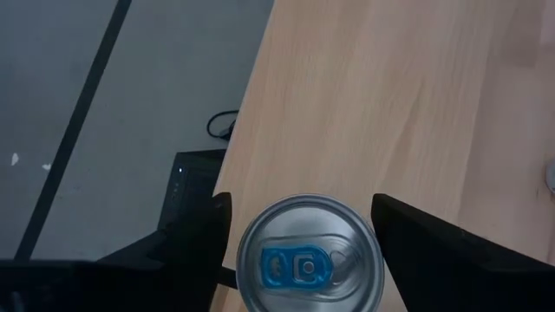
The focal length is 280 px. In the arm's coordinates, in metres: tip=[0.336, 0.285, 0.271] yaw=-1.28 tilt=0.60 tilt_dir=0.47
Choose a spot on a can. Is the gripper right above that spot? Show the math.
Can: at (310, 260)
Going straight down, the gripper lands at: (305, 207)
Gap right in the image ≈ 0.002 m
Gap up in the image ≈ -0.017 m
Image right, in the arm's axes = (cos(yaw), sin(yaw)) = (cos(-1.28), sin(-1.28)) = (0.287, -0.958)
Image up, in the arm's axes = (-sin(yaw), cos(yaw)) = (0.958, 0.287)
Move = gap right × image right + gap up × image up = 0.002 × (0.287, -0.958) + (-0.017) × (0.958, 0.287) = (-0.016, -0.007) m
Goal = tip + move = (0.336, 0.285) + (-0.016, -0.007) = (0.320, 0.278) m
Distance to move = √((-0.016)² + (-0.007)²) = 0.017 m
Lined up (within 0.02 m)? 0.017 < 0.02, so yes
